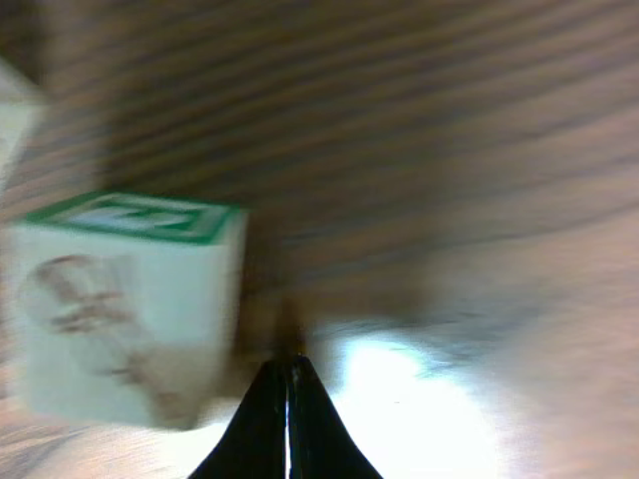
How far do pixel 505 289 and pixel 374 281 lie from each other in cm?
2.8

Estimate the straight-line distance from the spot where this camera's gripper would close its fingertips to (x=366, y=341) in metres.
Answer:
0.023

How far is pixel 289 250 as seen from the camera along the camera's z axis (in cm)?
9.0

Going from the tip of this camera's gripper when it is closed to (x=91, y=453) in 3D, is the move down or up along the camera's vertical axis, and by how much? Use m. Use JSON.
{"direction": "down", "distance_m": 0.018}

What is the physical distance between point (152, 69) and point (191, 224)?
0.105ft

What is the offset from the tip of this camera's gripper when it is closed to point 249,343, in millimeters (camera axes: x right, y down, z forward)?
(-6, -11, 1)

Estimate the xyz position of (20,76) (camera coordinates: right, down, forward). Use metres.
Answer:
(-0.058, -0.032, 0.078)

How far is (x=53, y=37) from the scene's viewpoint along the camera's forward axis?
0.252 ft

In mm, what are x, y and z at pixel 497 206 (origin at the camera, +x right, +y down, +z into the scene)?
(35, -7, 90)

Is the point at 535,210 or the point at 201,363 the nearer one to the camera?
the point at 201,363

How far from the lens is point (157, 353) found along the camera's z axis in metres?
0.067

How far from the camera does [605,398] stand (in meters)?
0.103

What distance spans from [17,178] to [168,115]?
35 mm

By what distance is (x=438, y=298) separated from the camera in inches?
3.73

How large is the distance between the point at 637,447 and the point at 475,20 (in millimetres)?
102

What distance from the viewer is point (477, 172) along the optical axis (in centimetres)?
8.8

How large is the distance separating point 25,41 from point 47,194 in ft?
0.097

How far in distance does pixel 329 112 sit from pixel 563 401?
8.3 centimetres

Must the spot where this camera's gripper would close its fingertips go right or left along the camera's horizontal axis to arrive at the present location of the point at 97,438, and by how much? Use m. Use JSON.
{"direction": "left", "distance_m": 0.044}

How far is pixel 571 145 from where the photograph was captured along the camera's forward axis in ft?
0.289

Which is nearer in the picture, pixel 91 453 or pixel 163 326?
pixel 163 326

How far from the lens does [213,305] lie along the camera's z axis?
67mm

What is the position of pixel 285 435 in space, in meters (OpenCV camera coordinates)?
(-0.006, 0.035, 0.078)

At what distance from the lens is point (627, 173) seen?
90 mm

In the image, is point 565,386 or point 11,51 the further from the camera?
point 565,386
